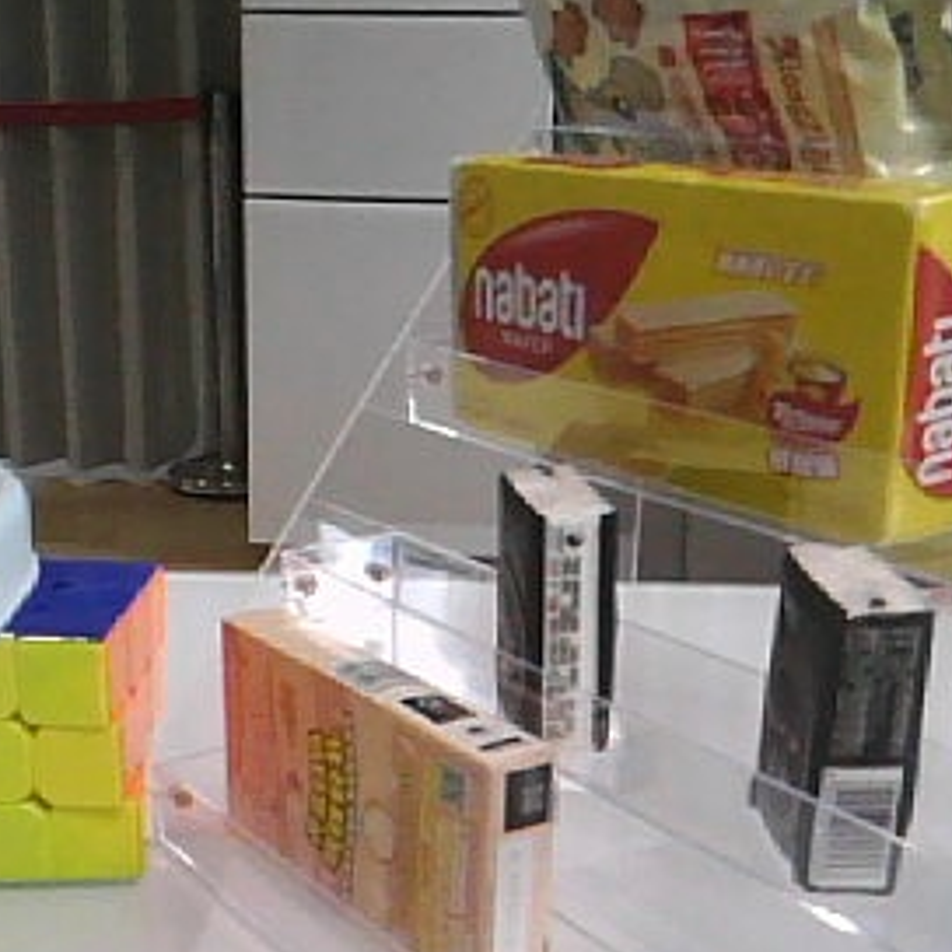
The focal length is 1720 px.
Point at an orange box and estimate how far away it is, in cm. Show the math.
Position in the image: (768, 344)
Edge pixels: (710, 495), (733, 177)
Apparent span = √((733 − 710)² + (495 − 177)²) = 319 px
True span ≈ 8.8 cm
Depth = focal length × true span / apparent span = 1720 × 8.8 / 319 = 47.4 cm
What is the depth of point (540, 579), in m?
0.49
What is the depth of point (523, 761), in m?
0.47
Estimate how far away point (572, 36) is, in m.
0.57
